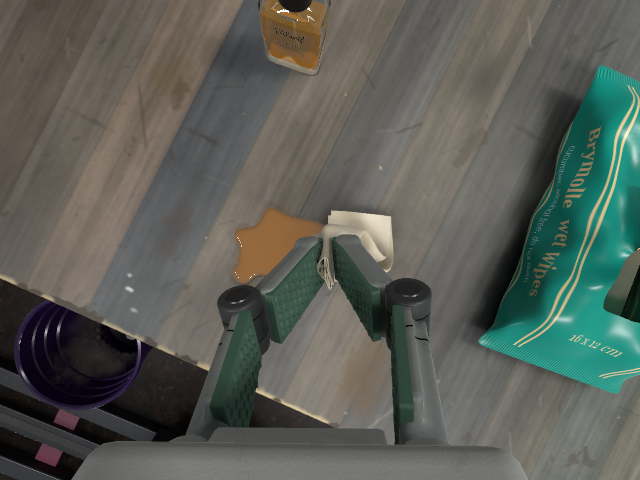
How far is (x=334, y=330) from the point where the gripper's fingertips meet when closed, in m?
0.078

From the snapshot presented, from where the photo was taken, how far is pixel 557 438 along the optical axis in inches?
9.24

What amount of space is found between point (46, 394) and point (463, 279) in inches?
32.95

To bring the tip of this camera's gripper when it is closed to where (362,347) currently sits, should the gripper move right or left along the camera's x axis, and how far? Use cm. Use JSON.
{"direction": "right", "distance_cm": 2.5}

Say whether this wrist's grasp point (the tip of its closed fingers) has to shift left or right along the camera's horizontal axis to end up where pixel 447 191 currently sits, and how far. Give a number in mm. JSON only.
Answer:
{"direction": "right", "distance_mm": 83}

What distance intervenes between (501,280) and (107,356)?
94.2 cm

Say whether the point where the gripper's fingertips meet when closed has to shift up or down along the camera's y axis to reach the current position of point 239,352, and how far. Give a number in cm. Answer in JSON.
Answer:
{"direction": "down", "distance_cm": 2.2}

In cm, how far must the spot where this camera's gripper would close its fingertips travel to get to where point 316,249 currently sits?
1.1

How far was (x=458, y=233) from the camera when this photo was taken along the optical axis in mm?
223

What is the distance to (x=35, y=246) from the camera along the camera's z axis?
200 millimetres

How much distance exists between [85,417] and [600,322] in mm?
1134

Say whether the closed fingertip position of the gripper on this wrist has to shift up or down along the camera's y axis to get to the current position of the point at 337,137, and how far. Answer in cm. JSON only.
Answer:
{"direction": "up", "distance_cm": 8.1}

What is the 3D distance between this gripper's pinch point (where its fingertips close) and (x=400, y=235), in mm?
81

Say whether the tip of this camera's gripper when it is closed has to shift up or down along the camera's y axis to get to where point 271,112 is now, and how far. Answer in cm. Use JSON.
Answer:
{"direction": "up", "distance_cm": 9.6}

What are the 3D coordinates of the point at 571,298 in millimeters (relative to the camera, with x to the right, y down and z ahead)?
(144, 33, 184)

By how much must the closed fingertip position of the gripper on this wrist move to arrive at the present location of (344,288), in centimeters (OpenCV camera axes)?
(0.7, 1.0, -0.7)

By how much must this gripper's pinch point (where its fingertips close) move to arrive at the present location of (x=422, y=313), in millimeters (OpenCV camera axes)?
(30, 12, -49)

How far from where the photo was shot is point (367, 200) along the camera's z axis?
21.7 cm

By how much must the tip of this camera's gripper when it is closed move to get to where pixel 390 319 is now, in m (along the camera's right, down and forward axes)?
(0.021, 0.016, -0.043)

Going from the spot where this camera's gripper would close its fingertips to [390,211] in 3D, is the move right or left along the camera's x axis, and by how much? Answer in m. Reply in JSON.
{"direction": "right", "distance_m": 0.044}
